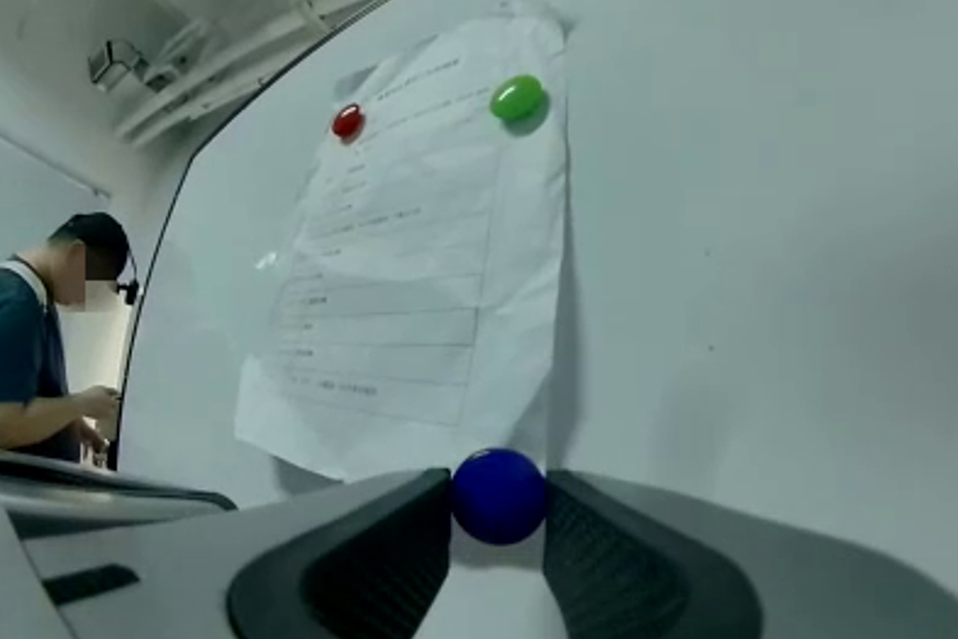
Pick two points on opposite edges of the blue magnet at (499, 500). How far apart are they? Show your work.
Real size ≈ 2.7 cm
Edge pixels: (499, 449), (499, 545)
Size in the image = 545 - 449 = 96 px
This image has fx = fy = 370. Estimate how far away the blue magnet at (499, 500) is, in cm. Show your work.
Distance = focal length · real size / size in the image = 370 · 2.7 / 96 = 10.4 cm
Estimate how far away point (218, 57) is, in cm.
142.6
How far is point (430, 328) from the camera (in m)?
0.164
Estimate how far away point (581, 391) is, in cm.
12.8
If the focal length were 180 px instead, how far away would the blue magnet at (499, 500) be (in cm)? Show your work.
Distance = focal length · real size / size in the image = 180 · 2.7 / 96 = 5.1 cm
